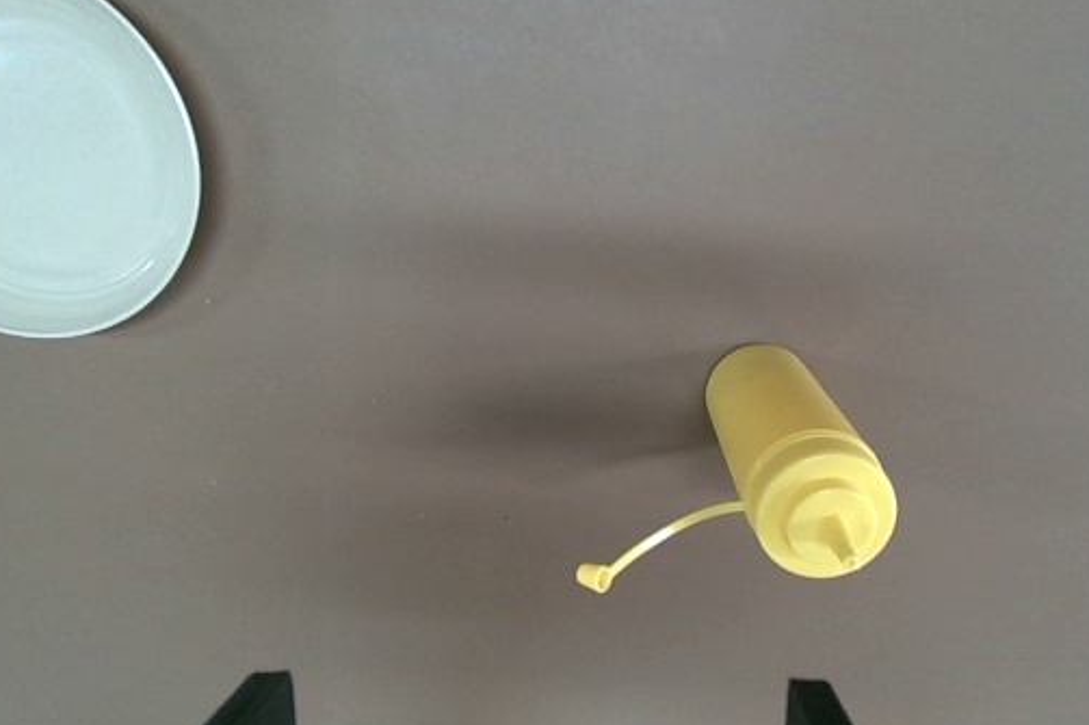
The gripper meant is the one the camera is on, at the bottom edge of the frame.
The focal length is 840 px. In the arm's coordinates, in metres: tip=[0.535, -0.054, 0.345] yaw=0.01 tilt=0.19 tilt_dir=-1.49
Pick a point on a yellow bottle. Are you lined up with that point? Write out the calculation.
Yellow bottle: at (799, 453)
Where the gripper would land: (570, 315)
Gap right in the picture ≈ 0.101 m
Gap up in the picture ≈ -0.029 m
Picture right, in the arm's axes = (cos(yaw), sin(yaw)) = (cos(0.01), sin(0.01)) = (1.000, 0.010)
Picture up, in the arm's axes = (-sin(yaw), cos(yaw)) = (-0.010, 1.000)
Move = gap right × picture right + gap up × picture up = 0.101 × (1.000, 0.010) + (-0.029) × (-0.010, 1.000) = (0.101, -0.028) m
New position = tip + move = (0.535, -0.054) + (0.101, -0.028) = (0.636, -0.082) m
Length of the move = √(0.101² + (-0.028)²) = 0.105 m
Lined up (within 0.02 m)? 0.105 ≥ 0.02, so no
